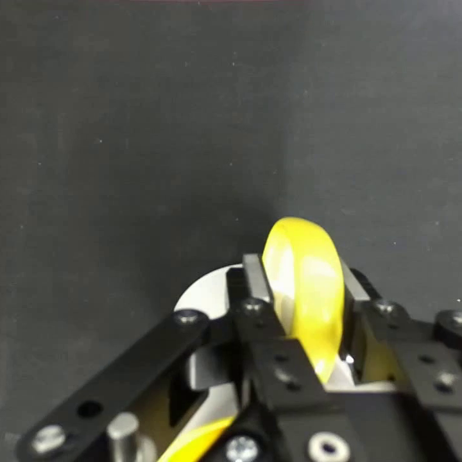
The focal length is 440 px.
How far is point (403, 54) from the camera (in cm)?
17.7
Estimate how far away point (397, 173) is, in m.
0.196
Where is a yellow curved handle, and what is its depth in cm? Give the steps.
Position in the image: (301, 258)
Edges: (290, 217), (331, 373)
Size in pixels = sqrt((331 - 290)^2 + (373 - 217)^2) = 161 px
Physical size: about 5.7 cm
Distance = focal length * physical size / size in pixels = 440 * 5.7 / 161 = 15.6 cm
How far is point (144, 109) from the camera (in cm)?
18.6
